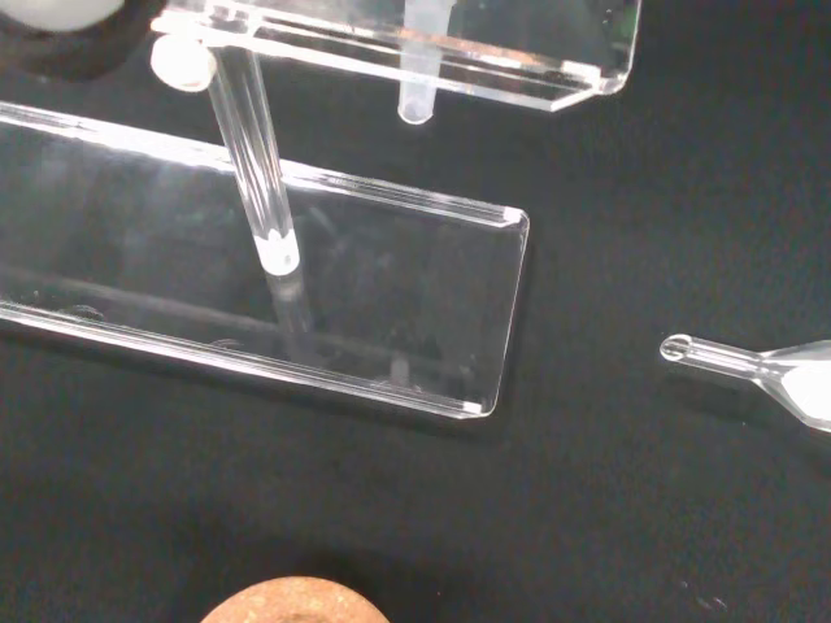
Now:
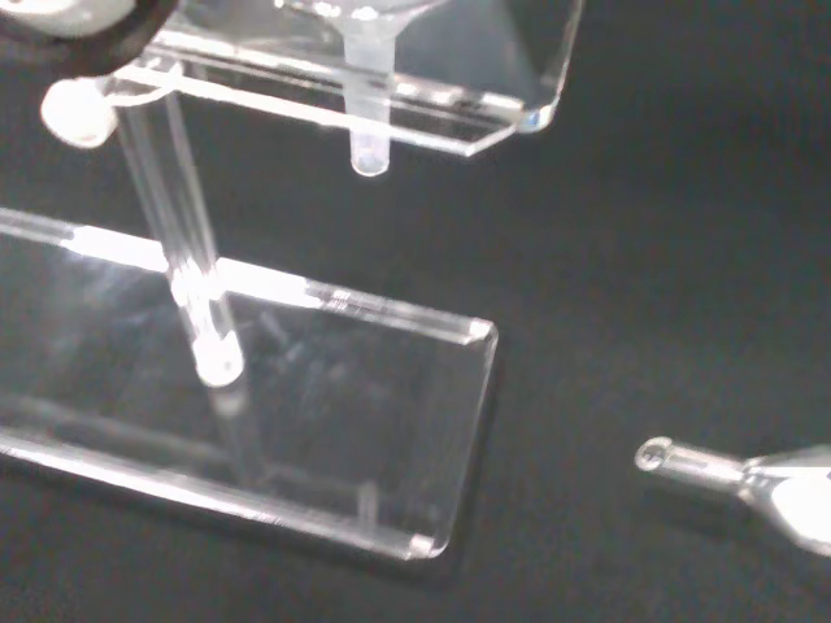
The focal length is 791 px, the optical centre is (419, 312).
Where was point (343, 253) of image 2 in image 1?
[381, 143]
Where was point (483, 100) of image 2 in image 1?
[562, 68]
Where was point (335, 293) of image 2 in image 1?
[376, 187]
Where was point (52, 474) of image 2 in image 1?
[136, 357]
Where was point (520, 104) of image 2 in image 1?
[598, 71]
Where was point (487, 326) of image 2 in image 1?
[519, 213]
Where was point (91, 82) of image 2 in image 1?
[195, 32]
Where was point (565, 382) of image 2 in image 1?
[593, 264]
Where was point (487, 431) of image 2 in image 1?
[522, 312]
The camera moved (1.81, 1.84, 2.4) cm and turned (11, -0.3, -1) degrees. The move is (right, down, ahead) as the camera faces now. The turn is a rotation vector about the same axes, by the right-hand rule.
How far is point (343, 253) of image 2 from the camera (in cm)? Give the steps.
Match in image 1: (381, 143)
Lens distortion: small
Without the rotation = (381, 143) rotated by (-11, 0.3, 1) degrees = (388, 297)
Parallax in x = 388 - 343 = 45 px
Pixels from centre = 388 - 419 = -31 px
Depth = (focal length * move right - pixels from centre * move ahead) / parallax = (791 * 1.81 - (-31) * 2.4) / 45 = (1431.71 - (-74.4)) / 45 = 1506.11 / 45 = 33.5 cm
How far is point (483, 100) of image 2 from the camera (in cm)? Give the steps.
Match in image 1: (562, 68)
Lens distortion: small
Without the rotation = (562, 68) rotated by (-11, 0.3, 1) degrees = (563, 229)
Parallax in y = 229 - 100 = 129 px
Pixels from centre = 229 - 312 = -83 px
Depth = (focal length * move down - pixels from centre * move ahead) / parallax = (791 * 1.84 - (-83) * 2.4) / 129 = (1455.44 - (-199.2)) / 129 = 1654.64 / 129 = 12.8 cm
